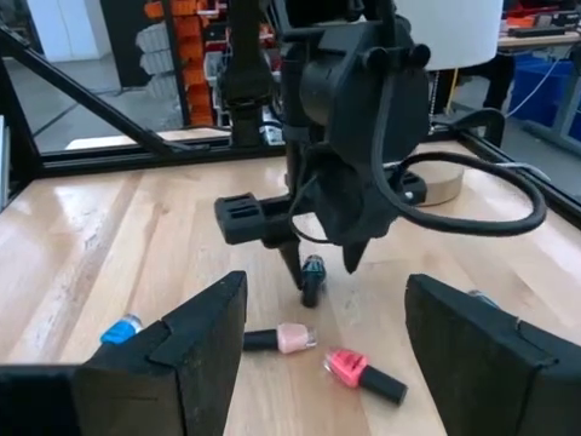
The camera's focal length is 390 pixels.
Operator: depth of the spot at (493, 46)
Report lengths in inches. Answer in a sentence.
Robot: The spot at (493, 46) appears at a camera distance of 16.7 inches.
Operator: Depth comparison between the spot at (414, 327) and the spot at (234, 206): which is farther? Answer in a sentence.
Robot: Comparing how far the spot at (414, 327) and the spot at (234, 206) are from the camera, the farther is the spot at (234, 206).
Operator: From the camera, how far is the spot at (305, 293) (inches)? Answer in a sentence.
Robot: In this image, the depth of the spot at (305, 293) is roughly 14.1 inches.
